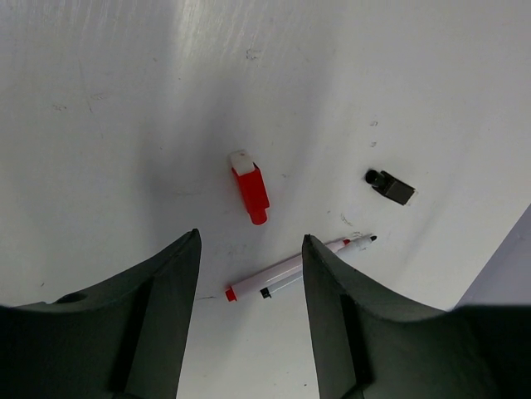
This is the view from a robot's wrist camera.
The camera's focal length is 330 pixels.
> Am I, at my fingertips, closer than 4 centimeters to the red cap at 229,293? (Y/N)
N
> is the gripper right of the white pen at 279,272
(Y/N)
N
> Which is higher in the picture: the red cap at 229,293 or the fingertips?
In the picture, the fingertips appear higher than the red cap at 229,293.
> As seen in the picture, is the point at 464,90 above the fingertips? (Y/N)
Y.
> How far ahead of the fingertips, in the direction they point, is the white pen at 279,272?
Something like 0.017 meters.
